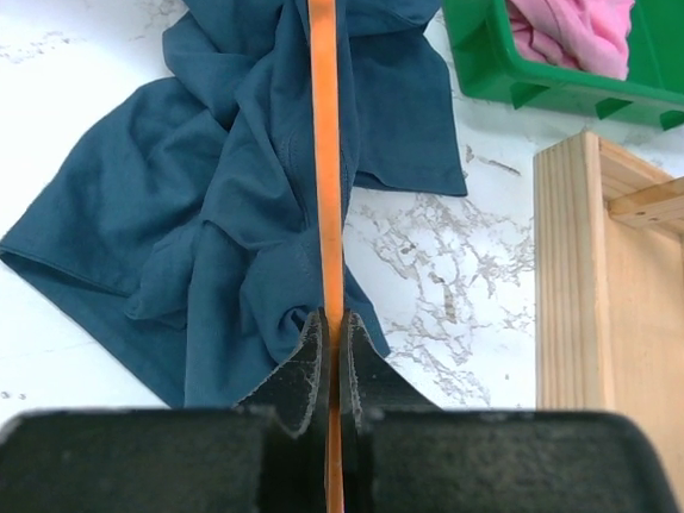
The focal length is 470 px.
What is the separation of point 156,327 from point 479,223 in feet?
0.806

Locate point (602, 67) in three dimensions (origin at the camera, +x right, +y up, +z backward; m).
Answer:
(0.220, 0.160, -0.391)

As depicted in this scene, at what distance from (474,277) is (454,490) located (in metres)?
0.328

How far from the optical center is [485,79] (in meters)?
0.356

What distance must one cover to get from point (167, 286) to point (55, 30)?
15.2 cm

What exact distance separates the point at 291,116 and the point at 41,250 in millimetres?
127

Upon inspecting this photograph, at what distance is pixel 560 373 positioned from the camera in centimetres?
33.6

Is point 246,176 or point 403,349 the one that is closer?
point 246,176

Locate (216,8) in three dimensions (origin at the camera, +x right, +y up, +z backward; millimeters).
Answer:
(-64, 126, -237)

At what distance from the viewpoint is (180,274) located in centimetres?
21.7

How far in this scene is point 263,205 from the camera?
21.1 centimetres

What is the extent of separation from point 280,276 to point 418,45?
0.249 metres

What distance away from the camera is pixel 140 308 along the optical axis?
0.723 feet

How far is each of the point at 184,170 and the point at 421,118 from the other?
192 mm

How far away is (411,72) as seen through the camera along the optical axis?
0.357 metres

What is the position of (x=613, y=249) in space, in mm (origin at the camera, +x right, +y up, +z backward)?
(254, 7, -432)

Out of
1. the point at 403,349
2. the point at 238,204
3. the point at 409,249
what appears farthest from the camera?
the point at 409,249

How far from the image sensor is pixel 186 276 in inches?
8.57

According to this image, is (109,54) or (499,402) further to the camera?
(499,402)

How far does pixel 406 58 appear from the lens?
1.173ft

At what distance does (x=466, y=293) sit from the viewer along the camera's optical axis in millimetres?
338

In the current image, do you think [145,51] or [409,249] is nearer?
[145,51]

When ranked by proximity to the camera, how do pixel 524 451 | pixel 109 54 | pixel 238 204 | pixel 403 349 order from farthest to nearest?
1. pixel 403 349
2. pixel 109 54
3. pixel 238 204
4. pixel 524 451
